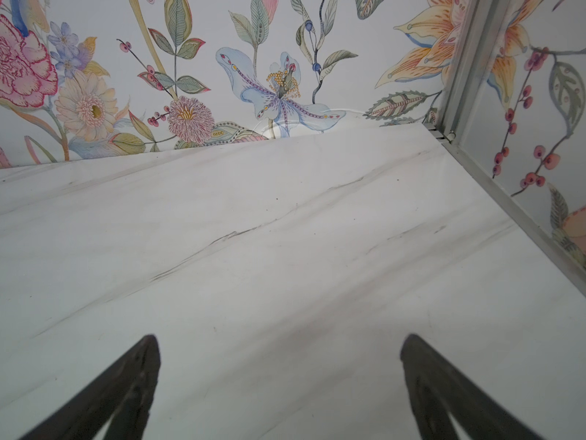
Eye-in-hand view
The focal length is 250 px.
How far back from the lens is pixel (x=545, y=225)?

0.304 meters.

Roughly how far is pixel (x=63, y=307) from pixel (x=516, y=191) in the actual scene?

0.537 meters.

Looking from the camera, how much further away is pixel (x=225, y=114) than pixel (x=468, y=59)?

0.082 meters.

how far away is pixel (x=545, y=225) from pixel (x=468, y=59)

0.239 meters.

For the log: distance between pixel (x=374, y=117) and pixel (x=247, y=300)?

0.389 meters.

